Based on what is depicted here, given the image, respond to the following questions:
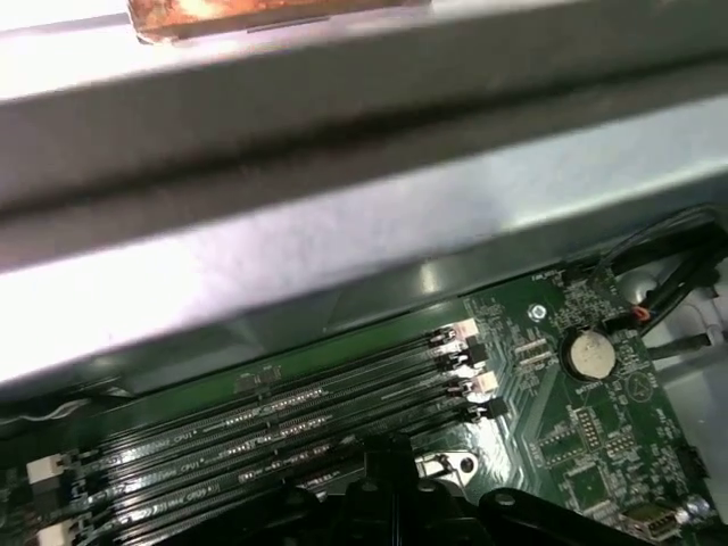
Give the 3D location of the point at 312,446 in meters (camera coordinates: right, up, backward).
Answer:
(-0.018, -0.062, -0.167)

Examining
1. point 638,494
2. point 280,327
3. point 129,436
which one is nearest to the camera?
point 280,327

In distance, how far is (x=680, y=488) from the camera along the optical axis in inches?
7.26

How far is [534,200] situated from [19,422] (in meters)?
0.164

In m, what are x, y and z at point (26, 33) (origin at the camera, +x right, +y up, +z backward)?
(-0.158, 0.115, -0.211)

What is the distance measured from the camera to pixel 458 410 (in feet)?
0.579

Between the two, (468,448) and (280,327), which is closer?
(280,327)

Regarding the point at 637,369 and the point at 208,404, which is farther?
the point at 637,369

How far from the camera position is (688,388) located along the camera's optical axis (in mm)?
212

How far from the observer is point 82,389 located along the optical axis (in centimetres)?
14.1

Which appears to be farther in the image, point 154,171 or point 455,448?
point 455,448

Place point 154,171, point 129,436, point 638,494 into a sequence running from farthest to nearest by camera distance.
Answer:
point 638,494, point 129,436, point 154,171

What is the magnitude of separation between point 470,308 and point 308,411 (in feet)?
0.256

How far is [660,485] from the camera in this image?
0.184 m

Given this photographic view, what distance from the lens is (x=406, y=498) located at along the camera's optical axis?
10.5cm

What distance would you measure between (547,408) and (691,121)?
6.60 inches

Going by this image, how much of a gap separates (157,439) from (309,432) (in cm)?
5.4

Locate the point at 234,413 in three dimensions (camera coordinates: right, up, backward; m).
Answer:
(-0.047, -0.050, -0.166)

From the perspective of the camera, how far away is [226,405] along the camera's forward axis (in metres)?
0.166

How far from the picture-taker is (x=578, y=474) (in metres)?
0.180

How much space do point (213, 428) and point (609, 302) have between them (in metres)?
0.174

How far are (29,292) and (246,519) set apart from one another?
0.277ft

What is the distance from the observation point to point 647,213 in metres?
0.158
